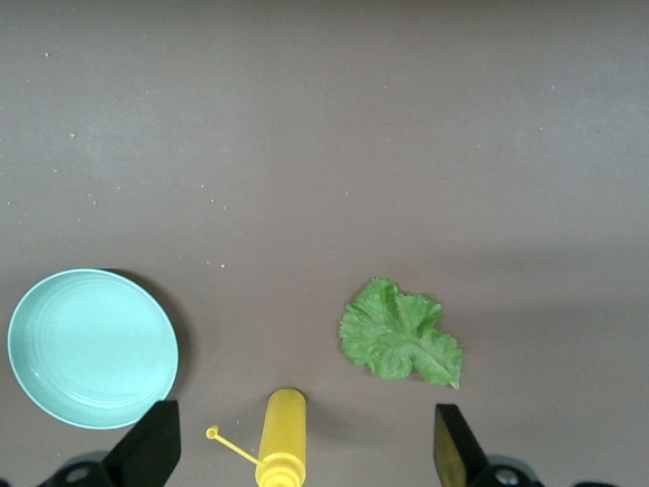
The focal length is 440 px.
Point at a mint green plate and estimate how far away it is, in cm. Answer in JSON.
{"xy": [91, 340], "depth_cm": 52.6}
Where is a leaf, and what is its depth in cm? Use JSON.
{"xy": [390, 334], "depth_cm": 52.3}
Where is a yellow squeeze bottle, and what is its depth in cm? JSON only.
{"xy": [281, 472], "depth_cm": 40.0}
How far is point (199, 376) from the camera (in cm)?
54.1
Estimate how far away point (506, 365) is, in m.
0.541
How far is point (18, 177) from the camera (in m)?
0.499
